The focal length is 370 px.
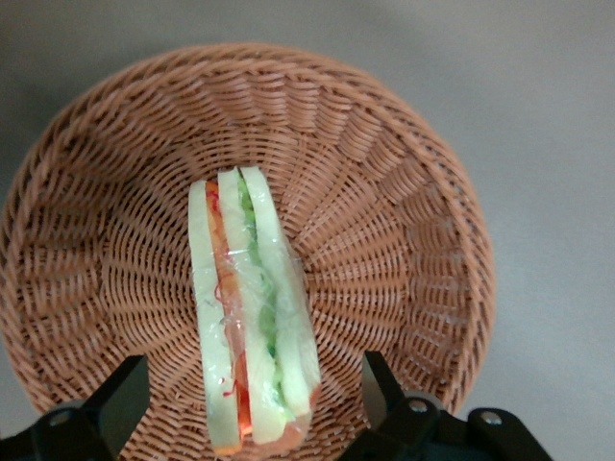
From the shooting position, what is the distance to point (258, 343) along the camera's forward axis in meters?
0.16

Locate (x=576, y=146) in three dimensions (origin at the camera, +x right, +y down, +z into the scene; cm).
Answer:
(18.8, -6.3, 26.2)

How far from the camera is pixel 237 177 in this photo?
0.23 m

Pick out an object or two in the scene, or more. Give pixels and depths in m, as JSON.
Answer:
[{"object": "sandwich", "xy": [252, 306], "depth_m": 0.173}, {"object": "reddish-brown wicker basket", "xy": [403, 221], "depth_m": 0.253}]

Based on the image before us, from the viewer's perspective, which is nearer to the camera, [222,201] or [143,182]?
[222,201]

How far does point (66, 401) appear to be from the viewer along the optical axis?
9.42 inches

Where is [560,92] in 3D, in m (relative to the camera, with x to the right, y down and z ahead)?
(0.173, -0.099, 0.255)

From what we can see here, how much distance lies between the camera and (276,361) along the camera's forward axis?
162 mm

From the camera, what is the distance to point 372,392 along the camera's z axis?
0.13m

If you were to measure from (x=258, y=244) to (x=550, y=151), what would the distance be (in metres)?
0.22

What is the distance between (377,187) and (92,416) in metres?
0.20

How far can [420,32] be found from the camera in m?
0.25

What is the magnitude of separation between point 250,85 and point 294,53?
32 millimetres

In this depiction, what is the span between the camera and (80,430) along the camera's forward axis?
0.326 ft

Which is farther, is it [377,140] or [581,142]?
[581,142]

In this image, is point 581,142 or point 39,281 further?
point 581,142

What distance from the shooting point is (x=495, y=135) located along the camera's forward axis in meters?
0.26

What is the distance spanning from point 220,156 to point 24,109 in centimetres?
13.8
